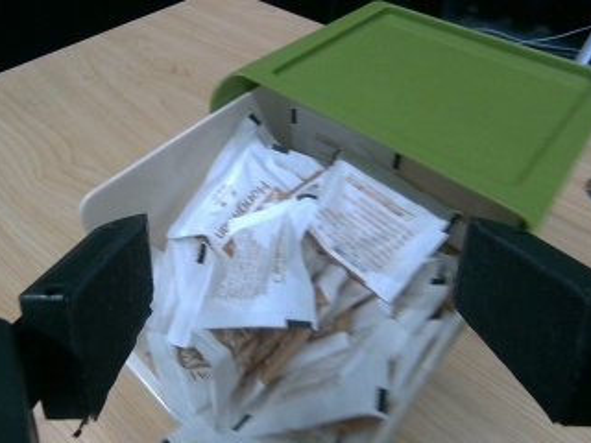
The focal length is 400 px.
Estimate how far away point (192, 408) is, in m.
0.161
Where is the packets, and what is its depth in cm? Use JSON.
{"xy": [279, 268], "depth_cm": 15.9}
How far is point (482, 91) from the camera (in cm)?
18.7
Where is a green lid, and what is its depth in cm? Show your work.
Location: (434, 87)
Endpoints: (286, 44), (578, 153)
Span in pixels = √((578 - 286)² + (153 - 44)²) = 312 px
Real span ≈ 13.8 cm
Depth = focal length × real span / span in pixels = 400 × 13.8 / 312 = 17.7 cm
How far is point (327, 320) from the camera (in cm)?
17.0
